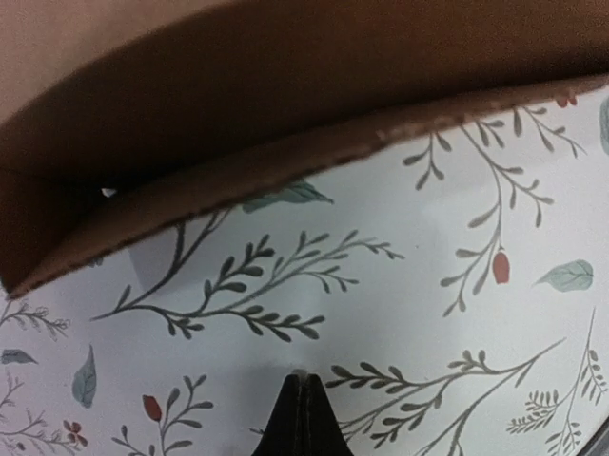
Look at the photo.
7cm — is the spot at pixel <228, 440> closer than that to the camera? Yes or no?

no

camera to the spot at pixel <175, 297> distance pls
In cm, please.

9.9cm

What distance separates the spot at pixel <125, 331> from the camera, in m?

0.100m

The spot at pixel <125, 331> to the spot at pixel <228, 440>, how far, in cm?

5.4cm

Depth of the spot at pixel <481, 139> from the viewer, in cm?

9.5cm

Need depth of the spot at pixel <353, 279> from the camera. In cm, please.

9.6cm

